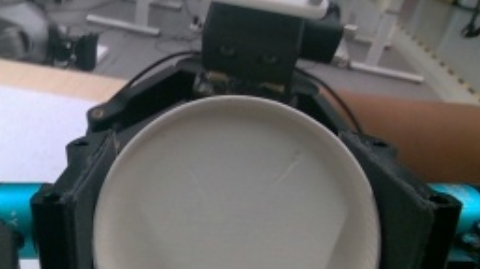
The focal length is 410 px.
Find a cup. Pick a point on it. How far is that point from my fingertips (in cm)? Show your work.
Where the fingertips would meet: at (225, 183), depth ≈ 11.4 cm
Cup: at (236, 236), depth ≈ 8.4 cm
Ahead = object depth - fingertip depth = 8.4 - 11.4 = -3.0 cm
Right of the fingertips ≈ 0.0 cm
Down from the fingertips ≈ 0.9 cm
Distance = √(ahead² + right² + down²) = √((-3.0)² + 0.0² + 0.9²) = 3.1 cm
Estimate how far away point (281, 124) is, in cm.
8.5
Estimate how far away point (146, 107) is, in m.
0.191
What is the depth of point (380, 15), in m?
2.813
